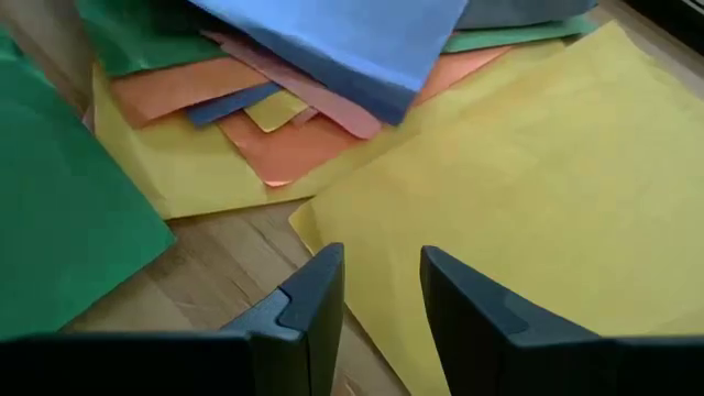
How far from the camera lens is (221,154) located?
167mm

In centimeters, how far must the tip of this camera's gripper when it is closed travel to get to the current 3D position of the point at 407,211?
7.2

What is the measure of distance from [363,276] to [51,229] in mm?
128

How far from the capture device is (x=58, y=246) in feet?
0.454

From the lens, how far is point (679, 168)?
23.4 cm

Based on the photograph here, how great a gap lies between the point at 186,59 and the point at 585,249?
0.231m

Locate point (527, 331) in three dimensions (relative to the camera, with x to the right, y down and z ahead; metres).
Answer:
(0.029, 0.022, 0.059)

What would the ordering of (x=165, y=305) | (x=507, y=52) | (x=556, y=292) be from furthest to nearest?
(x=507, y=52)
(x=556, y=292)
(x=165, y=305)

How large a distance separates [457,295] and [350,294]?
0.084m

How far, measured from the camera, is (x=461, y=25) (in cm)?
23.0

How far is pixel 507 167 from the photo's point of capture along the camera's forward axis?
0.665 feet

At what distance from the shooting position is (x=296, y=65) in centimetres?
18.6

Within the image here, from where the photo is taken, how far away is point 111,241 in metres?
0.143

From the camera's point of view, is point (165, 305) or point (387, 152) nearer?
point (165, 305)

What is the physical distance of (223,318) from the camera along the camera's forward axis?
0.141 metres

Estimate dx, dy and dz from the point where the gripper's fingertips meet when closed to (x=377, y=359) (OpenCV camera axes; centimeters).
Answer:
(0.0, 4.7, 3.8)

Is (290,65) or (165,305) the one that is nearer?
(165,305)

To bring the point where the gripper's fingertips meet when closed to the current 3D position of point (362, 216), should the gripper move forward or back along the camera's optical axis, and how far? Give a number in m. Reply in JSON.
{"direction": "forward", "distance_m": 0.062}

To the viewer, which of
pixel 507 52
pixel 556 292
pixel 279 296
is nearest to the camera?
pixel 279 296

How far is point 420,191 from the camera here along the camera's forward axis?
185 mm

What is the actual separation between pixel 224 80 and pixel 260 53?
25mm

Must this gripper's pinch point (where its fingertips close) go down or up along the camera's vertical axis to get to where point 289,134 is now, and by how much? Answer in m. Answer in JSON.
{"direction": "up", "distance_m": 0.051}

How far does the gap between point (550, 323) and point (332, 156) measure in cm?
13.1

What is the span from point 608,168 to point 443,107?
0.114 metres

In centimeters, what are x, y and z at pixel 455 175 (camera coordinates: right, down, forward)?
(5.6, -1.3, 19.3)

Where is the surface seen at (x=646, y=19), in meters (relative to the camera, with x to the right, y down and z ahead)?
(0.252, -0.155, 0.304)
